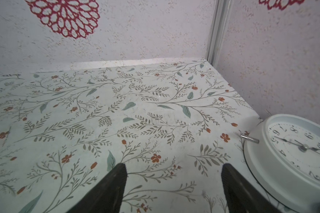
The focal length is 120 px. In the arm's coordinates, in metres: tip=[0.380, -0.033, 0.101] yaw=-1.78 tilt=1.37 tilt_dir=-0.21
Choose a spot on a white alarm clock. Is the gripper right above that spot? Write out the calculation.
White alarm clock: at (303, 151)
Where the gripper would land: (174, 207)
Error right in the image: about 0.170 m
Error up in the image: about 0.046 m
Image right, in the arm's axes = (cos(yaw), sin(yaw)) = (cos(-1.78), sin(-1.78)) = (-0.208, -0.978)
Image up, in the arm's axes = (-sin(yaw), cos(yaw)) = (0.978, -0.208)
Move = error right * image right + error up * image up = 0.170 * (-0.208, -0.978) + 0.046 * (0.978, -0.208) = (0.010, -0.176) m
Target = tip + move = (0.380, -0.033) + (0.010, -0.176) = (0.390, -0.209) m
Length of the move = sqrt(0.010^2 + (-0.176)^2) = 0.176 m
Lined up (within 0.02 m)? 0.176 >= 0.02, so no
